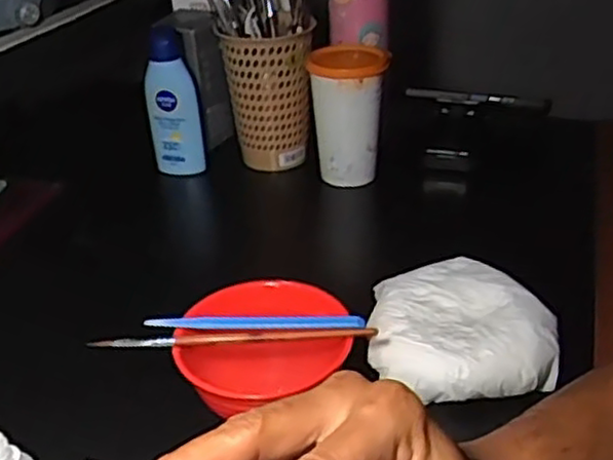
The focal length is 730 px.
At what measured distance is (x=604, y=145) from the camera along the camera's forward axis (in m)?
0.946

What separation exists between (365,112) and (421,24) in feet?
2.096

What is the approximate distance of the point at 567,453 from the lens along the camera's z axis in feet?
1.078

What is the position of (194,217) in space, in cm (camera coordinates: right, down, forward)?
(-12.1, -1.4, 78.7)

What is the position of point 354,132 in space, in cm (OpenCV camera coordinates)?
(4.6, -9.2, 68.3)

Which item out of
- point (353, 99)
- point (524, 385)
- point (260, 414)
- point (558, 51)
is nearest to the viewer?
point (260, 414)

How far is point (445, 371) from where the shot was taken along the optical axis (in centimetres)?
44.8

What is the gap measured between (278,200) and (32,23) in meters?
0.304

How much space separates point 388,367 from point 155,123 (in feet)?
1.298

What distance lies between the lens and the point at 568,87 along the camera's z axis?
4.794 ft

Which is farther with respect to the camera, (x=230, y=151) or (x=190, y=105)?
(x=230, y=151)

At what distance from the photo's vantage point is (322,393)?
0.286 metres

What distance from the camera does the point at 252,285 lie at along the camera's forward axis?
0.499m

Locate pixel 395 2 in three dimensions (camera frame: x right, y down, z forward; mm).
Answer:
(147, -373, 1186)

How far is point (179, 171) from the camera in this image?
764 mm

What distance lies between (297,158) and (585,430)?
1.552ft

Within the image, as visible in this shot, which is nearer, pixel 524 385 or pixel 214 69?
pixel 524 385

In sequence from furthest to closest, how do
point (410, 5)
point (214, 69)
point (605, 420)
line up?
point (410, 5)
point (214, 69)
point (605, 420)

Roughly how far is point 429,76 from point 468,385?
1.016m

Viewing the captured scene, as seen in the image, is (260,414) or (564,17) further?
(564,17)

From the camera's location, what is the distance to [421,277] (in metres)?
0.517

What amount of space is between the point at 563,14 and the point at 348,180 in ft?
2.538

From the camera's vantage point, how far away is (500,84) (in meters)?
1.438
